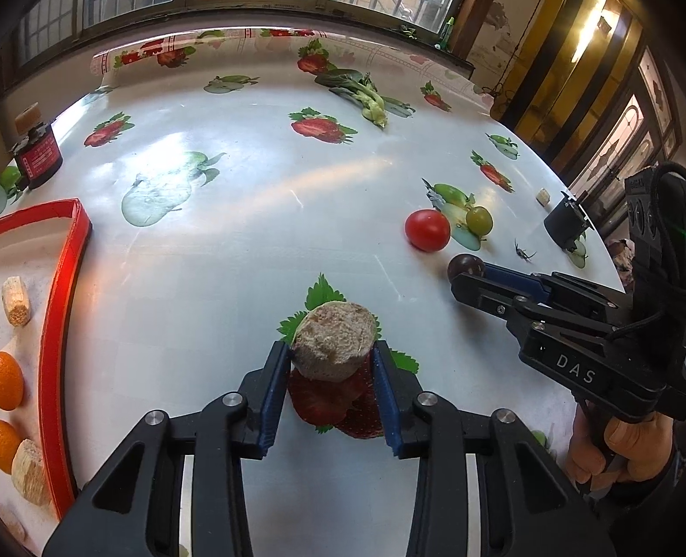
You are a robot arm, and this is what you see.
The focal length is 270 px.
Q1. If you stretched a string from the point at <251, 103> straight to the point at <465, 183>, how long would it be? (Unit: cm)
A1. 28.2 cm.

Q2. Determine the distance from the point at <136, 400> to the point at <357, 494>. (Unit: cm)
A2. 12.1 cm.

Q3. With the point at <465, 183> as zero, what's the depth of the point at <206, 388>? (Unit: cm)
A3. -17.5 cm.

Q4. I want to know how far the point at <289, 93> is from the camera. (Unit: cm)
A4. 31.0 cm.

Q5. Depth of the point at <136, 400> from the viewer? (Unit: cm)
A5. 9.5 cm.

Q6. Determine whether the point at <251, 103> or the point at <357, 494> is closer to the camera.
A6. The point at <357, 494>.

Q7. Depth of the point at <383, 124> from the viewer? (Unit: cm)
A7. 29.8 cm.

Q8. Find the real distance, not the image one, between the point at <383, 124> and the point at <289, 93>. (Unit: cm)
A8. 14.4 cm.

